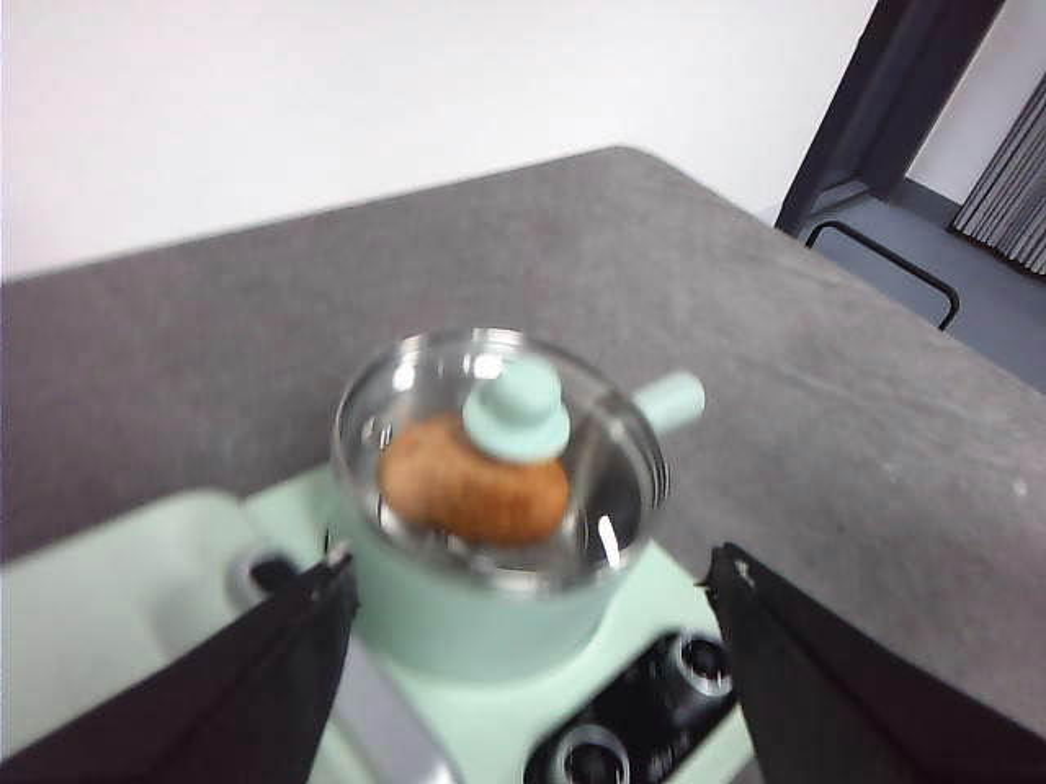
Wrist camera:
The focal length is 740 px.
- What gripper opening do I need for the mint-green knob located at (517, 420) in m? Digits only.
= 0.043
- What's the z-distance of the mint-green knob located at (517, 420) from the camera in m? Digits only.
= 0.320
